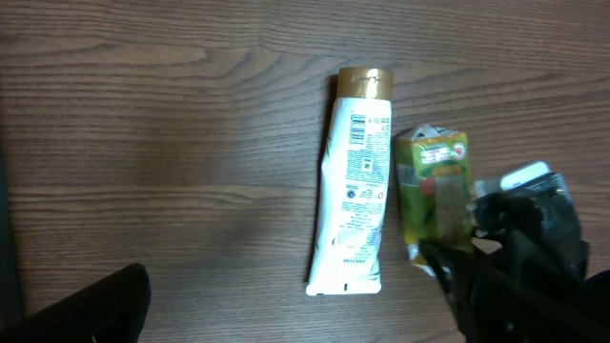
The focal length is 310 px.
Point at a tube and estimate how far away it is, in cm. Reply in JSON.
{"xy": [344, 274], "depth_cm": 28.7}
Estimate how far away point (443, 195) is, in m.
0.265
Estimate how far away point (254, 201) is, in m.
0.289
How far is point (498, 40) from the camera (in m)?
0.316
